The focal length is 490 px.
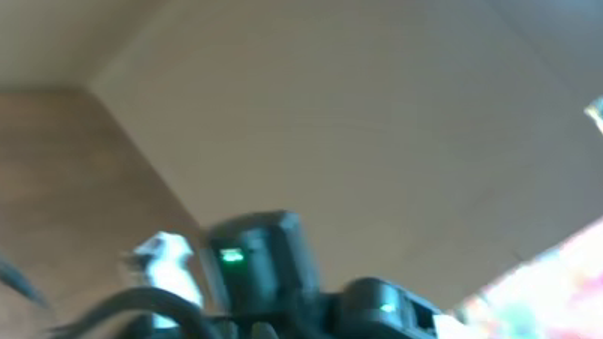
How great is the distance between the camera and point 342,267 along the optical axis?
0.903m

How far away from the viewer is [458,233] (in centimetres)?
85.9

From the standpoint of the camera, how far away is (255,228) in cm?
32.8

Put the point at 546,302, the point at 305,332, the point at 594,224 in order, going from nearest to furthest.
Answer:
the point at 305,332, the point at 594,224, the point at 546,302

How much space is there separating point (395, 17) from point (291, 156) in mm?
294

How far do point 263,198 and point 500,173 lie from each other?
0.406 metres

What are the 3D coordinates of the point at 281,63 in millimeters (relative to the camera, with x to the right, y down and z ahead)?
(-39, -189, 874)

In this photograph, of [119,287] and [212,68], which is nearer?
[119,287]

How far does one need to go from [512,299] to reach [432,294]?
1.597 metres

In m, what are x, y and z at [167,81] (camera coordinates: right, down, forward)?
(-0.260, -0.169, 0.917)

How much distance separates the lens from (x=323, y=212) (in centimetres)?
89.7

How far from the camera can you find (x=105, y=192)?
0.782 metres

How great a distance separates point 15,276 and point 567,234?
81.6 cm

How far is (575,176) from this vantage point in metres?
0.810

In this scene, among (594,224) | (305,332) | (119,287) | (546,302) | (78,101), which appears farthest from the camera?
(546,302)

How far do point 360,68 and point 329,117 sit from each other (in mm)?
100

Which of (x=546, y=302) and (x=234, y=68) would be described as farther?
(x=546, y=302)

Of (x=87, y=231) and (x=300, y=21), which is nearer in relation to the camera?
(x=87, y=231)

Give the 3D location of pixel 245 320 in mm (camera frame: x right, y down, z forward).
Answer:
(-38, 101, 324)

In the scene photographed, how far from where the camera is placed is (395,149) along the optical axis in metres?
0.858

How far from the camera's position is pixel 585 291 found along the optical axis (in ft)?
7.248

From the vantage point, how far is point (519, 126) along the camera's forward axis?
0.813 metres

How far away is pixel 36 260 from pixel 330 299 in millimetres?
425
